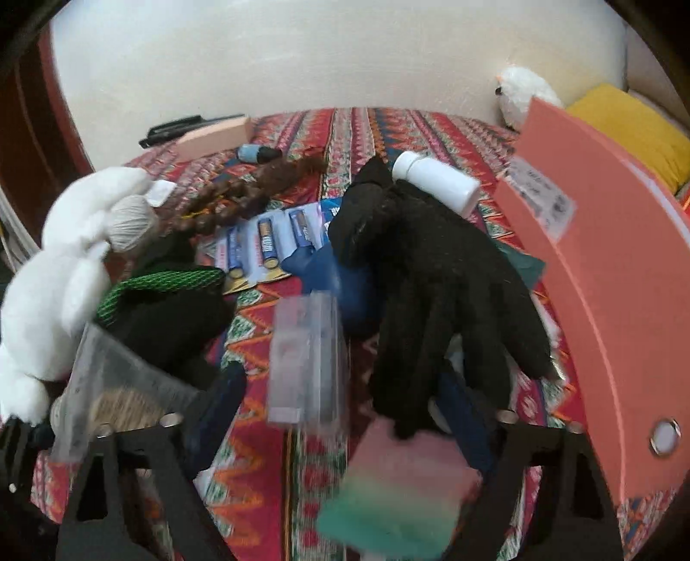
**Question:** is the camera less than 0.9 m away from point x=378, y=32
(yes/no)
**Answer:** Yes

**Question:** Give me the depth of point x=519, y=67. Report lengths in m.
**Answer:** 0.418 m

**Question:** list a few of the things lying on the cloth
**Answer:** black glove, batteries, white bottle, clear plastic box

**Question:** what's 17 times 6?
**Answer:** 17 times 6 is 102.

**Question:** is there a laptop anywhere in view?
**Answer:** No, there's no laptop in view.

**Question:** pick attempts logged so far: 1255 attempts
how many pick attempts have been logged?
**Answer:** 1255 attempts

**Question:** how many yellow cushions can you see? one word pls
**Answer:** One

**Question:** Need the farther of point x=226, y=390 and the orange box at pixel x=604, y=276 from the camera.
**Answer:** The orange box at pixel x=604, y=276

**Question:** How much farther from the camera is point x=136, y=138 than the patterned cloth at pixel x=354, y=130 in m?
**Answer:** 0.219 m

